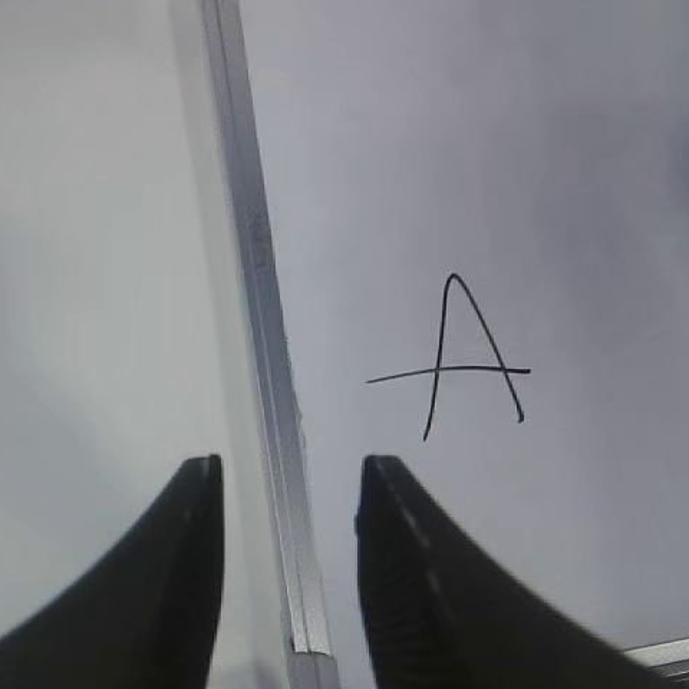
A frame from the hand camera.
How far sideways must you move the gripper to be aligned with the grey frame strip at pixel (313, 668)? Reply in plain English.
14 millimeters to the right, roughly.
Robot, how far forward along the approach axis is the grey frame strip at pixel (313, 668) from your fingertips? Reply in plain English.
About 178 millimeters, forward only.
